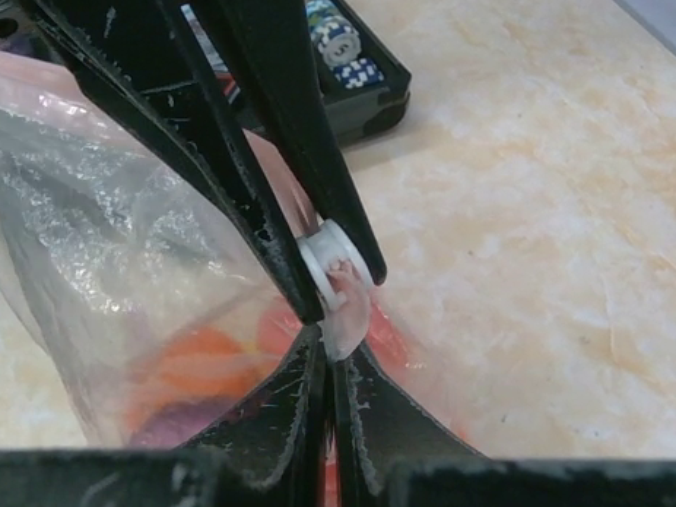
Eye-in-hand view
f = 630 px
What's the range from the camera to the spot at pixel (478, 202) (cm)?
The spot at pixel (478, 202) sits about 50.2 cm away.

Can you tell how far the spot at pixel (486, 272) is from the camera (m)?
0.459 m or so.

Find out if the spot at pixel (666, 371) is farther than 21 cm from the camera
yes

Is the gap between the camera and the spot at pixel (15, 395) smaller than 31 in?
yes

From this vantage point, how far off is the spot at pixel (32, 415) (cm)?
It's about 39.6 cm away.

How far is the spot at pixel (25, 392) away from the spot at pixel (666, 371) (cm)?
Close to 41.6 cm.

